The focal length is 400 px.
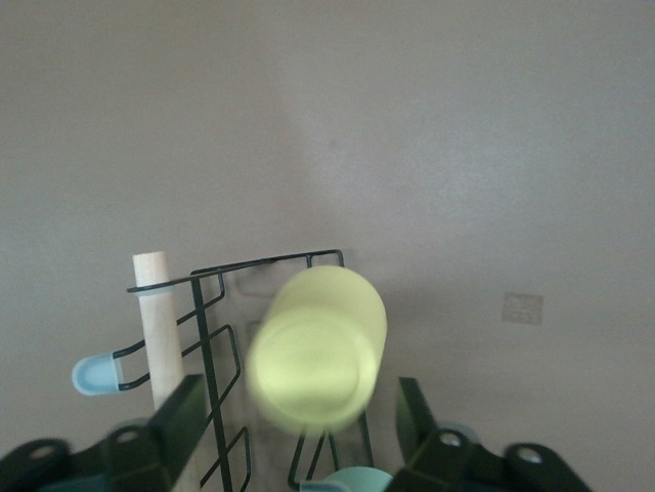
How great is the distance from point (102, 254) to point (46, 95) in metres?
0.158

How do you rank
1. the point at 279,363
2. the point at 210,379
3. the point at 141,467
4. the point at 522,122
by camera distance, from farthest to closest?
the point at 210,379, the point at 522,122, the point at 279,363, the point at 141,467

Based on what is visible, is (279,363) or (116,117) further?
(116,117)

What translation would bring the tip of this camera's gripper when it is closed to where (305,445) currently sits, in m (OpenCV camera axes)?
(-0.010, 0.110, 0.175)

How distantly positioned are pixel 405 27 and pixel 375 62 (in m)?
0.036

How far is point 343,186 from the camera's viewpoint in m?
0.329

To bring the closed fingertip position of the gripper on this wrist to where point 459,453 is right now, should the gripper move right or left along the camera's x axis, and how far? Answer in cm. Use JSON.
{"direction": "right", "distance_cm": 4.5}

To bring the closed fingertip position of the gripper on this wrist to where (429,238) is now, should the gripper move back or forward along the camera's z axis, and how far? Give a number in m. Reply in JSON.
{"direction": "forward", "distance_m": 0.156}

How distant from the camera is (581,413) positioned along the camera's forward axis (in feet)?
1.005

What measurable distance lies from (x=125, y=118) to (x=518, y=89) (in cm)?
33.6

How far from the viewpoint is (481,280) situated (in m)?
0.315

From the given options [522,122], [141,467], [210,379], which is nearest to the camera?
[141,467]

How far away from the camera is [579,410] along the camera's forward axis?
0.307m

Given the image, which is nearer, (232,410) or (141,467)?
(141,467)

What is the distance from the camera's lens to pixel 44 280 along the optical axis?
0.371 meters

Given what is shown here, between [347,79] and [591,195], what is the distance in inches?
8.35

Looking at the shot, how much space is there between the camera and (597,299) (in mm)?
303

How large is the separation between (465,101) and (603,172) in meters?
0.118

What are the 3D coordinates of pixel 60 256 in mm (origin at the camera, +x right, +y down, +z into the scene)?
(-252, 9, 368)

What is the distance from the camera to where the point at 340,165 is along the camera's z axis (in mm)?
329

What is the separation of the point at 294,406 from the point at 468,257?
0.209 metres

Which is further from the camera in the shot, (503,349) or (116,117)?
(116,117)

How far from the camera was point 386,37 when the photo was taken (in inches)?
12.63

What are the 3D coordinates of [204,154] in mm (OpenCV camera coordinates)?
(-110, -82, 346)

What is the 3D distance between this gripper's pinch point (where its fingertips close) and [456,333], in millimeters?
192

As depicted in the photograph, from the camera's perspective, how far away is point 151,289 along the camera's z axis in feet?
0.528

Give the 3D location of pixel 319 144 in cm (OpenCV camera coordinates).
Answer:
(-0.9, -8.6, 33.1)
